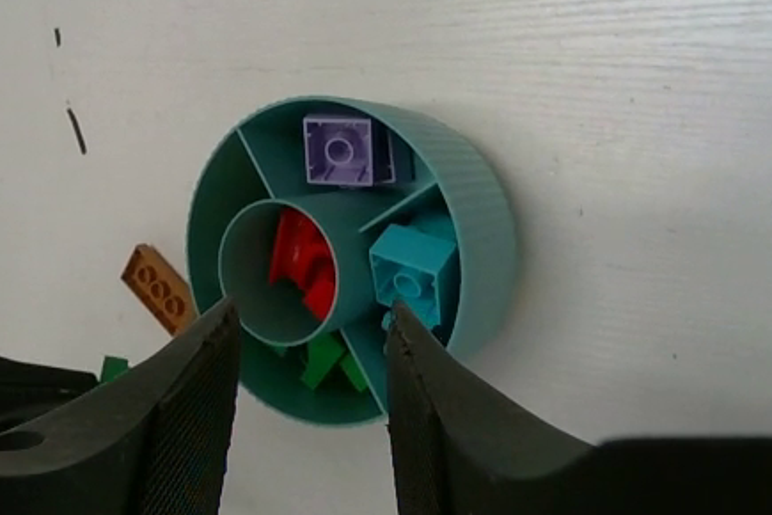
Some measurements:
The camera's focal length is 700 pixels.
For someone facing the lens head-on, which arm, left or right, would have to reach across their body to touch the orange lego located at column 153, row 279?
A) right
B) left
B) left
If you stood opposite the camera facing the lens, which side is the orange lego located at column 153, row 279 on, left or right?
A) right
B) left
A) right
